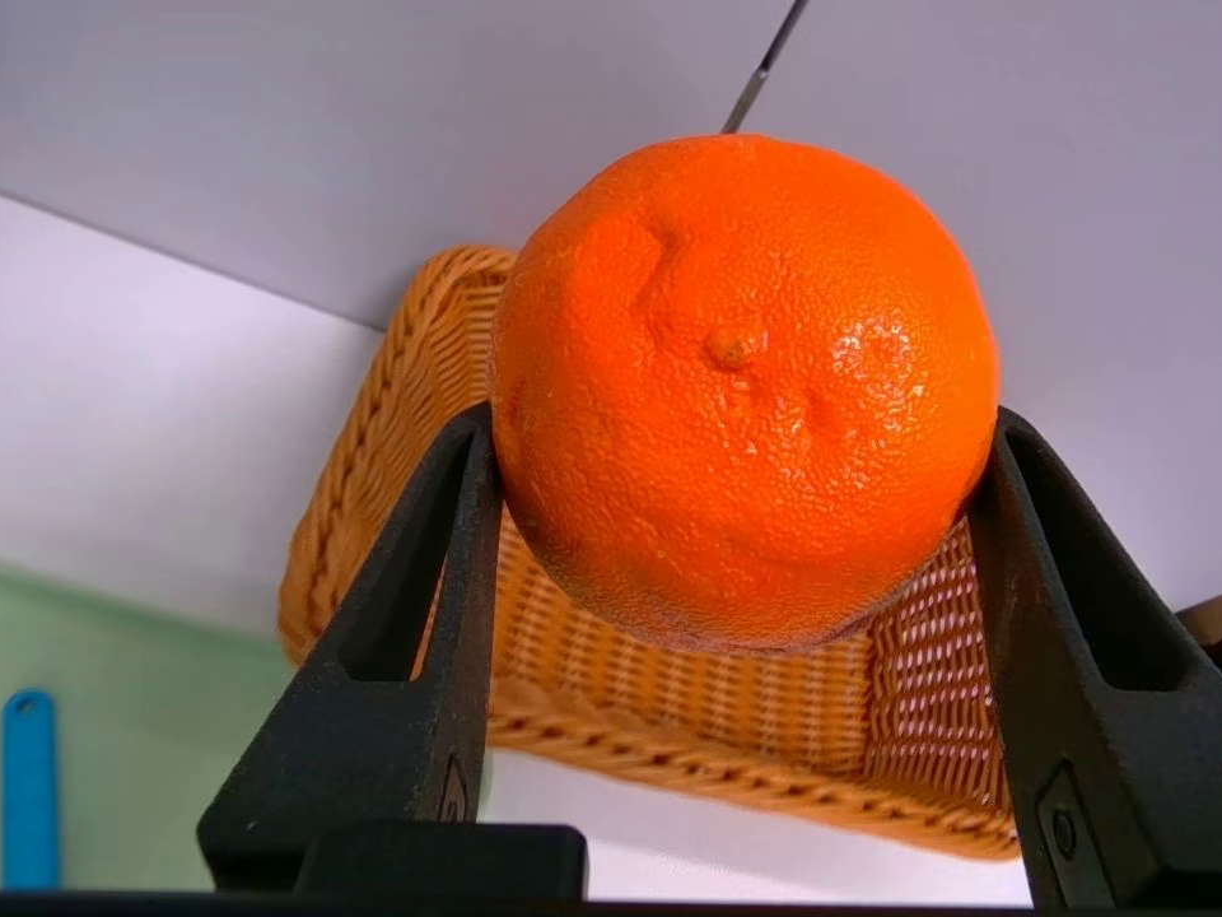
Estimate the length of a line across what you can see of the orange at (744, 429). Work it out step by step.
Real size ≈ 6.7 cm
Edge pixels: (744, 135), (744, 650)
Size in pixels = 650 - 135 = 515 px
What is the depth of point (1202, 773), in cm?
7.1
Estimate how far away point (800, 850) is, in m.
0.36
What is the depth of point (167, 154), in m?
0.34
